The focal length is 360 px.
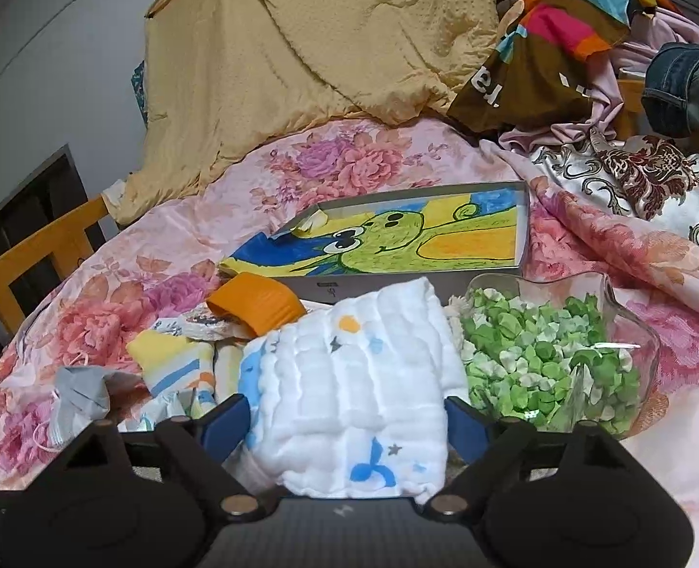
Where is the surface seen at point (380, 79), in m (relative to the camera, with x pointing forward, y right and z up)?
(0.784, 0.078, 0.513)

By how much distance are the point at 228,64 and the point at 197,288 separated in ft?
2.59

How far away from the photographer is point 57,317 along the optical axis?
35.1cm

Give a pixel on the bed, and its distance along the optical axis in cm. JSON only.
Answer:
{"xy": [148, 279], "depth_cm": 47.4}

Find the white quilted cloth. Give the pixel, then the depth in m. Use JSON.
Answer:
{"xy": [355, 380], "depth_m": 0.145}

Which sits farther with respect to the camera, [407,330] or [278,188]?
[278,188]

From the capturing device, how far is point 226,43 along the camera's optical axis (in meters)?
0.87

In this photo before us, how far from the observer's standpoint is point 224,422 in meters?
0.11

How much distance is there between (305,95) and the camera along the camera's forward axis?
2.716ft

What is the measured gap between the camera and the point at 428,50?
0.80 m

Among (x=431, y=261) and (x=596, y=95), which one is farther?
(x=596, y=95)

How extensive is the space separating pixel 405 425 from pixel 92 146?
1757 millimetres

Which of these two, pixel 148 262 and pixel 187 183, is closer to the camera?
pixel 148 262

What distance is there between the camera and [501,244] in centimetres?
36.2

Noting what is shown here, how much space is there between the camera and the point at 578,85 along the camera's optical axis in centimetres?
43.7

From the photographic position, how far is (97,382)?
0.717ft

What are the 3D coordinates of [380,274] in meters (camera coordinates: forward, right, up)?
(0.310, 0.027, 0.009)

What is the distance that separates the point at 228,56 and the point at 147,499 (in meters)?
1.14
